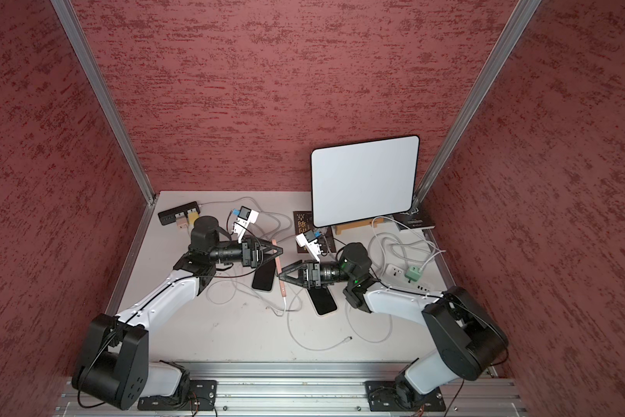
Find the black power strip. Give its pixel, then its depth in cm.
(168, 217), 111.5 cm
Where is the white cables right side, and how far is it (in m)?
(389, 235), 1.112 m
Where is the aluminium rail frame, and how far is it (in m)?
(483, 416), 0.775 m
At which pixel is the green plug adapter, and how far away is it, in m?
(413, 273), 0.922 m
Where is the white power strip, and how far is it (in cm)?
(392, 273), 96.6 cm
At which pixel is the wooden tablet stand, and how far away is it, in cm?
(338, 229), 107.4 cm
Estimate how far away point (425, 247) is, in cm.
107.7
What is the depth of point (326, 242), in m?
1.051
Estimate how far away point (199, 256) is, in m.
0.659
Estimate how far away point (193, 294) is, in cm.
60.2
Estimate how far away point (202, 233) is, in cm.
62.2
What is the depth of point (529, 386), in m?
0.729
